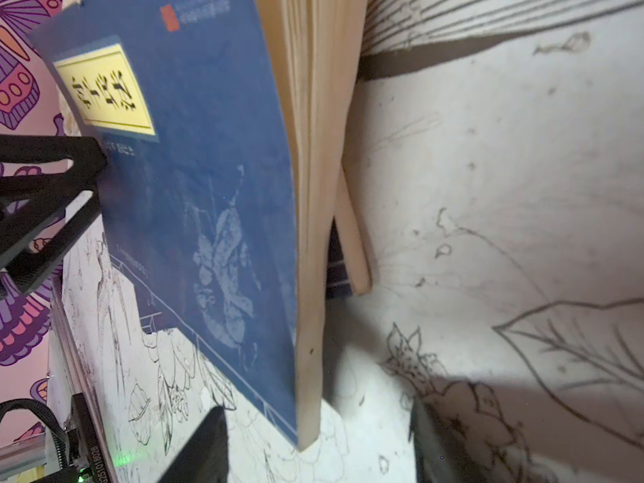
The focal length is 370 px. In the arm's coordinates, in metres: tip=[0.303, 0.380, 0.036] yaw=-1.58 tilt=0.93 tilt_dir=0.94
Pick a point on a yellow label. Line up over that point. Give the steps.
Yellow label: pixel (97, 76)
Where the gripper would land: (372, 397)
Gap right in the picture ≈ -0.102 m
Gap up in the picture ≈ 0.106 m
Picture right, in the arm's axes = (cos(yaw), sin(yaw)) = (cos(-1.58), sin(-1.58)) = (-0.009, -1.000)
Picture up, in the arm's axes = (-sin(yaw), cos(yaw)) = (1.000, -0.009)
Move = gap right * picture right + gap up * picture up = -0.102 * (-0.009, -1.000) + 0.106 * (1.000, -0.009) = (0.107, 0.101) m
Target = tip + move = (0.303, 0.380) + (0.107, 0.101) = (0.410, 0.481) m
Distance to move = sqrt(0.107^2 + 0.101^2) = 0.147 m
Lined up to begin with (within 0.02 m)? 0.147 >= 0.02, so no
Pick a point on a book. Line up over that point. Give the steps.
Book: pixel (203, 58)
Where the gripper would land: (372, 397)
Gap right in the picture ≈ -0.020 m
Gap up in the picture ≈ 0.090 m
Picture right, in the arm's axes = (cos(yaw), sin(yaw)) = (cos(-1.58), sin(-1.58)) = (-0.009, -1.000)
Picture up, in the arm's axes = (-sin(yaw), cos(yaw)) = (1.000, -0.009)
Move = gap right * picture right + gap up * picture up = -0.020 * (-0.009, -1.000) + 0.090 * (1.000, -0.009) = (0.090, 0.019) m
Target = tip + move = (0.303, 0.380) + (0.090, 0.019) = (0.393, 0.399) m
Distance to move = sqrt(0.090^2 + 0.019^2) = 0.092 m
Lined up to begin with (within 0.02 m)? 0.092 >= 0.02, so no
